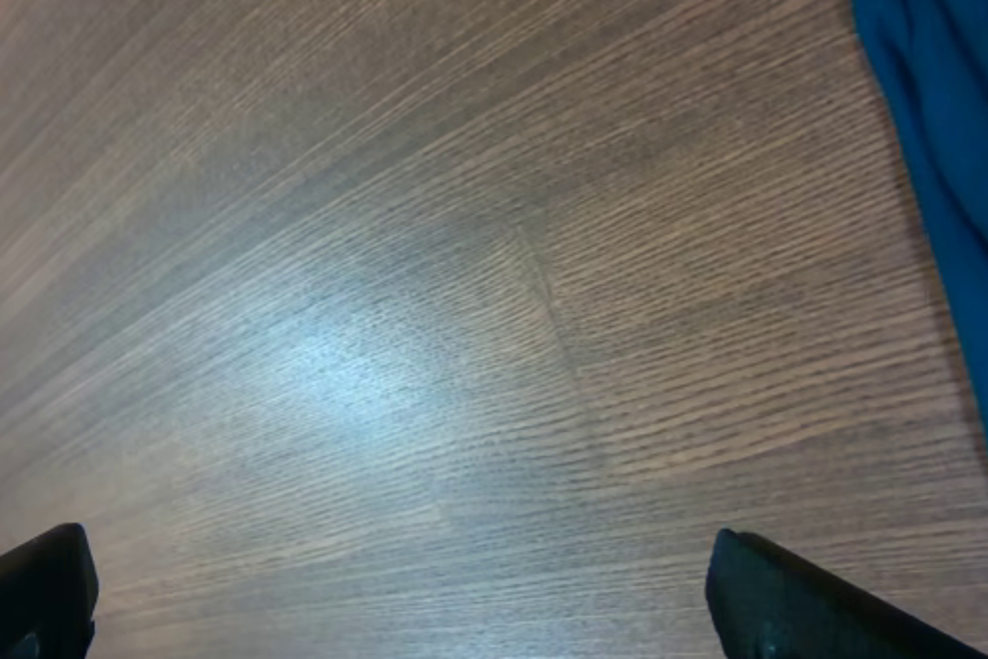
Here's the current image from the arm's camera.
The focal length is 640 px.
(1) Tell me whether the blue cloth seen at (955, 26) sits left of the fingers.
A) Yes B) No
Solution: B) No
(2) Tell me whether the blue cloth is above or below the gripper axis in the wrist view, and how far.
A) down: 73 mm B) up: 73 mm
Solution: B) up: 73 mm
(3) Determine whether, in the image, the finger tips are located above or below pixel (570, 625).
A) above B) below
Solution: A) above
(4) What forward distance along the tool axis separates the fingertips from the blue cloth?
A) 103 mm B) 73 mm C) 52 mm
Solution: A) 103 mm
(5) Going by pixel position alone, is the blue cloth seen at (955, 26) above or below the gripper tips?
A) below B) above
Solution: B) above
